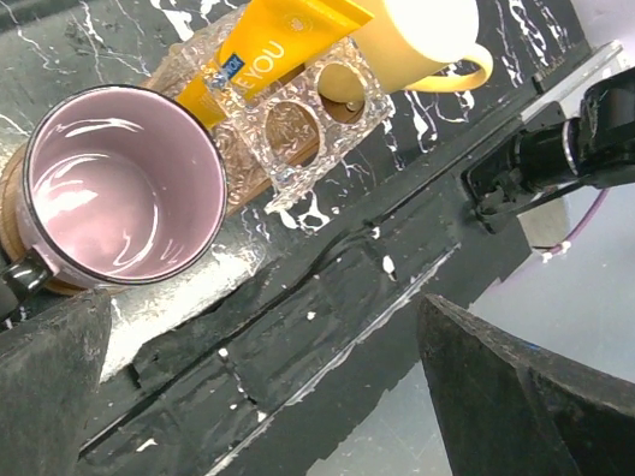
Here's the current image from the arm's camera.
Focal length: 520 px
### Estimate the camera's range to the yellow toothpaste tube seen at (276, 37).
From where the picture was taken, the yellow toothpaste tube seen at (276, 37) is about 23.4 cm away.

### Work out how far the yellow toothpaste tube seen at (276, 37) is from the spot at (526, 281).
The direct distance between the yellow toothpaste tube seen at (276, 37) and the spot at (526, 281) works out to 42.4 cm.

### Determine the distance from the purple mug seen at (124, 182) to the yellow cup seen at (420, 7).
Taking depth into account, the purple mug seen at (124, 182) and the yellow cup seen at (420, 7) are 20.2 cm apart.

